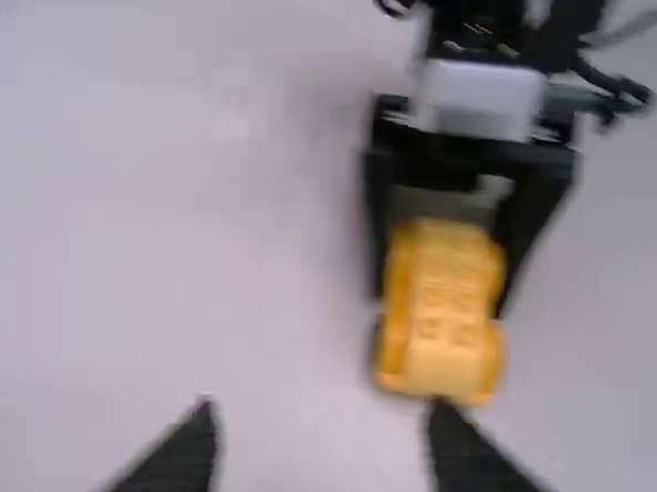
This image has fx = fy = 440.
Question: How big is the gap between the gripper tips and the yellow block? In millimetres, please. Leave out the unit.
Answer: 112

